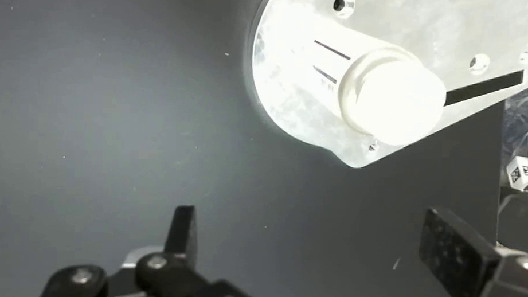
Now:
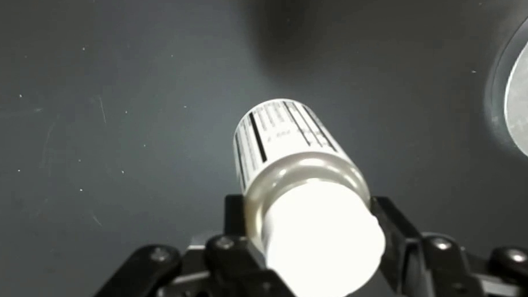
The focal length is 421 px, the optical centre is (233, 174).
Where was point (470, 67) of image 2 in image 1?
[222, 49]
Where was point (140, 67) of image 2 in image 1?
out of view
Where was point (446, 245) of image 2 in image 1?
on the gripper
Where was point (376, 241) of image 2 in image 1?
moved
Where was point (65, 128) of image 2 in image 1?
out of view
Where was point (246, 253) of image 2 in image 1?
on the gripper
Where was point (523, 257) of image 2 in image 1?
on the gripper
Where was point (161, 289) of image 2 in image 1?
on the gripper
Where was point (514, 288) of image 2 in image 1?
on the gripper
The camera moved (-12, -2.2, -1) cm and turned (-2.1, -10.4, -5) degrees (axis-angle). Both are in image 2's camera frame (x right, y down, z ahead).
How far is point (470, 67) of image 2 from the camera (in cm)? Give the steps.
In image 1: (222, 49)
Lens distortion: small
With the camera's turn undone = (222, 49) rotated by (2.1, 10.4, 5) degrees = (311, 33)
Parallax in x = 311 - 470 = -159 px
Pixels from centre = 311 - 233 = 78 px
Depth = (focal length * move right - pixels from centre * move ahead) / parallax = (421 * (-12) - 78 * (-1)) / (-159) = (-5052 - (-78)) / (-159) = -4974 / (-159) = 31.3 cm
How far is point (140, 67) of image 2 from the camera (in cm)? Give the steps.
In image 1: out of view, so can't triangulate
Depth ~ 32.5 cm
